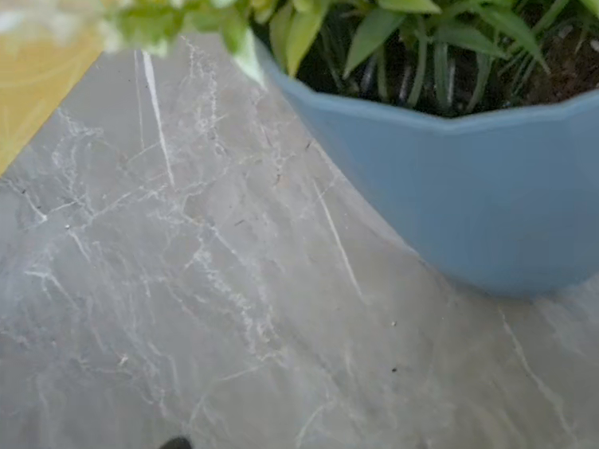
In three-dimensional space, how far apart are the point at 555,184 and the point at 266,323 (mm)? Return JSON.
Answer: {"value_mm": 151}
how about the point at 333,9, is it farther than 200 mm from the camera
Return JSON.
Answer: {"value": false}
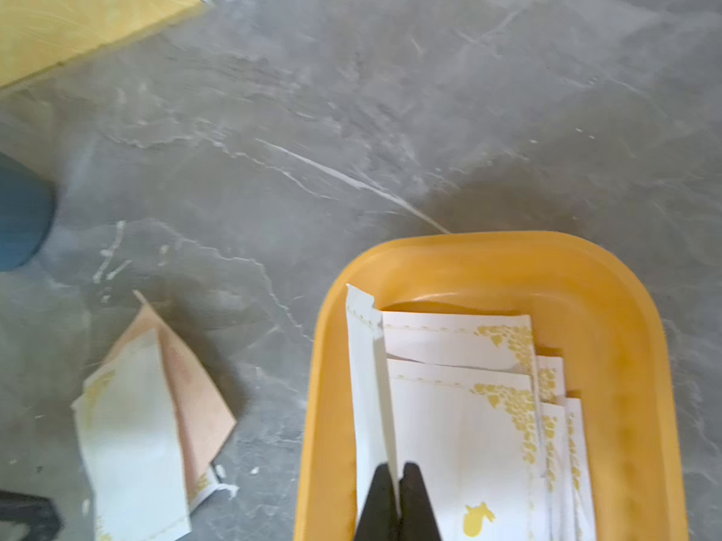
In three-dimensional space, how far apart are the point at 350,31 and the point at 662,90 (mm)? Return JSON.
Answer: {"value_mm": 253}
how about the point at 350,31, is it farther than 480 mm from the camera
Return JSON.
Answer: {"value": false}
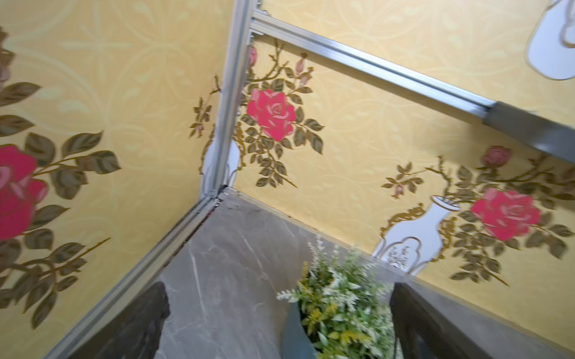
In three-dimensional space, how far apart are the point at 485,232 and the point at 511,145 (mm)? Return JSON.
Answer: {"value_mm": 193}
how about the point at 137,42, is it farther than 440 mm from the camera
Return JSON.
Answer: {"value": false}
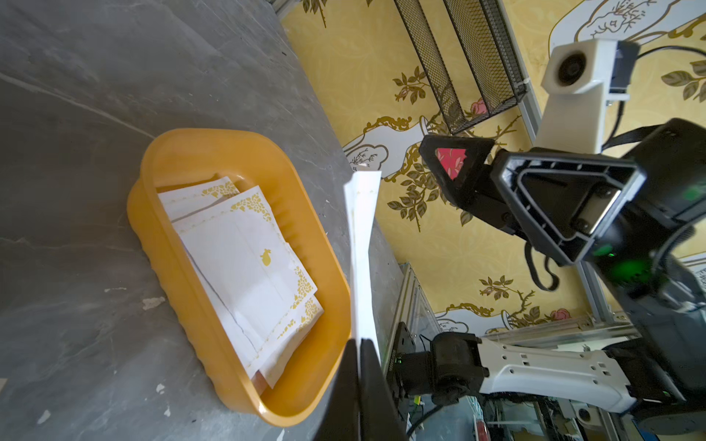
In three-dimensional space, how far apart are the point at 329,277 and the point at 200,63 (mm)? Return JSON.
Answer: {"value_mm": 309}
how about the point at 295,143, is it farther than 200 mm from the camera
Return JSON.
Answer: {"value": true}
